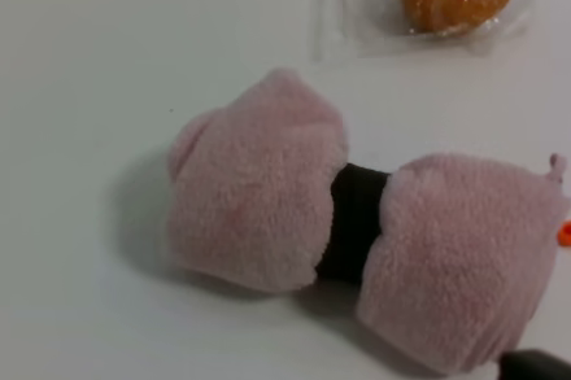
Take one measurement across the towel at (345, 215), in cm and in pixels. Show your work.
Actual span ~ 17.9 cm
Edge pixels: (169, 159), (547, 279)
Apparent span = sqrt((547 - 169)**2 + (279 - 159)**2) = 397 px
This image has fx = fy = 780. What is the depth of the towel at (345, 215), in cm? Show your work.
Depth = focal length * actual span / apparent span = 780 * 17.9 / 397 = 35.2 cm
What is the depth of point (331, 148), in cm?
35.8
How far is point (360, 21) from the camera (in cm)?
53.8
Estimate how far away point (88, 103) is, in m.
0.510
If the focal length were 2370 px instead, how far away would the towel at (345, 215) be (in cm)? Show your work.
Depth = focal length * actual span / apparent span = 2370 * 17.9 / 397 = 106.9 cm
